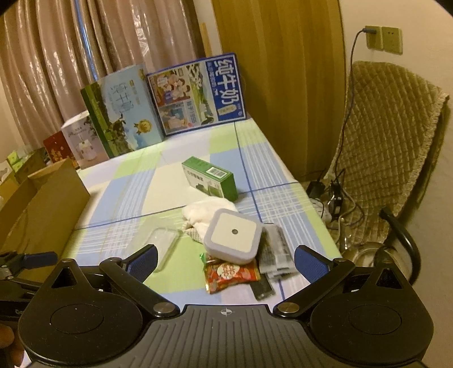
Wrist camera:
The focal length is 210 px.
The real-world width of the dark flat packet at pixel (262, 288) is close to 1 in.
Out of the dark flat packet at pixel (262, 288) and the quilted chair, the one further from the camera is the quilted chair.
